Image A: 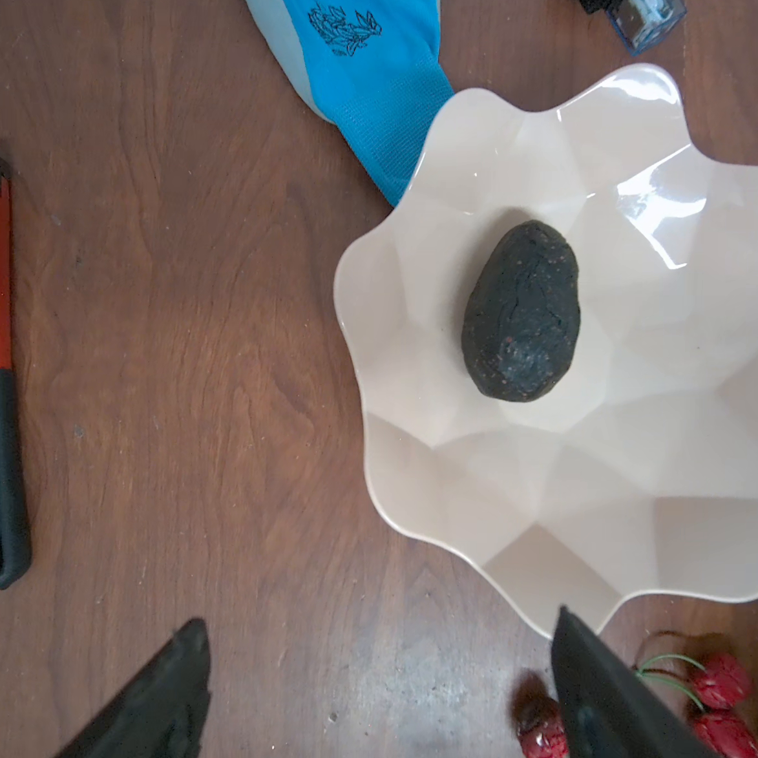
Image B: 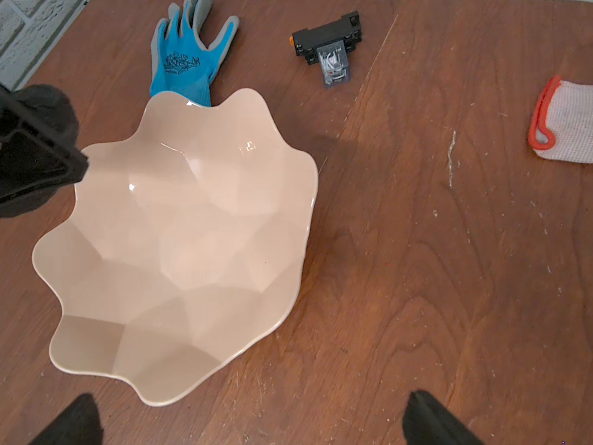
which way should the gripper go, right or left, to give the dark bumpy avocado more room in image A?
Left.

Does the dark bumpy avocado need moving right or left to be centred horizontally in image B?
Right.

